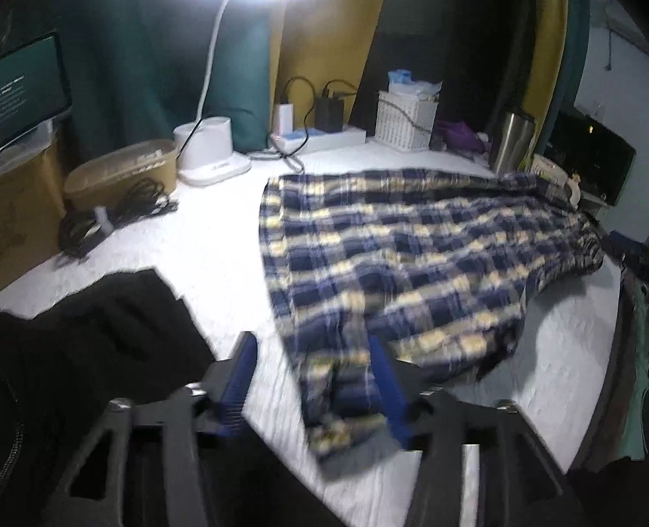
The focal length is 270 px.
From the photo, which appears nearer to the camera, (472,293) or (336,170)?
(472,293)

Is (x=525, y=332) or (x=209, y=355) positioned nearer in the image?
(x=209, y=355)

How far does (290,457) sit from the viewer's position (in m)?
0.12

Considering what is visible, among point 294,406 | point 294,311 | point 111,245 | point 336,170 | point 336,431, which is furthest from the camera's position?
point 336,170

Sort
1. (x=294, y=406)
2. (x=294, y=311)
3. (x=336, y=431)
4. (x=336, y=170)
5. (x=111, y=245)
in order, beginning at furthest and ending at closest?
(x=336, y=170) > (x=111, y=245) > (x=294, y=311) > (x=294, y=406) > (x=336, y=431)

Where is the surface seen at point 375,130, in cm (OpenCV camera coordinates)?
(11.3, -28.7, 51.9)

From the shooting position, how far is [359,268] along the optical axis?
209mm

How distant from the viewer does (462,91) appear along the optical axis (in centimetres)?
61.0

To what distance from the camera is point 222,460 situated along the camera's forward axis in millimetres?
101

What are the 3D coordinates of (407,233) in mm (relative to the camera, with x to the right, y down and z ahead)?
(82, -30, 252)

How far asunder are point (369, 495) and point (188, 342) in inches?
5.66

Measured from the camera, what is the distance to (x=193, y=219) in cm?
25.9

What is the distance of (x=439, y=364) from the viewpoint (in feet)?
0.45

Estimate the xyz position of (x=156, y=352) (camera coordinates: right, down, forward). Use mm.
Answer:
(-102, 54, 133)

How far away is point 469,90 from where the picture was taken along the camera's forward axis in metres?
0.62

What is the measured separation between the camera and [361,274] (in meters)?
0.20

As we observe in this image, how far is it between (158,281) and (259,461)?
154 mm

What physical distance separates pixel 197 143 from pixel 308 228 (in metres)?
0.22

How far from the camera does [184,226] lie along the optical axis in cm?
25.0

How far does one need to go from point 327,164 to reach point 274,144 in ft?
0.35

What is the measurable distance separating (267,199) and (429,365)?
23.3 centimetres

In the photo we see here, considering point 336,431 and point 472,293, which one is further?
point 472,293

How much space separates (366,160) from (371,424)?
0.41m
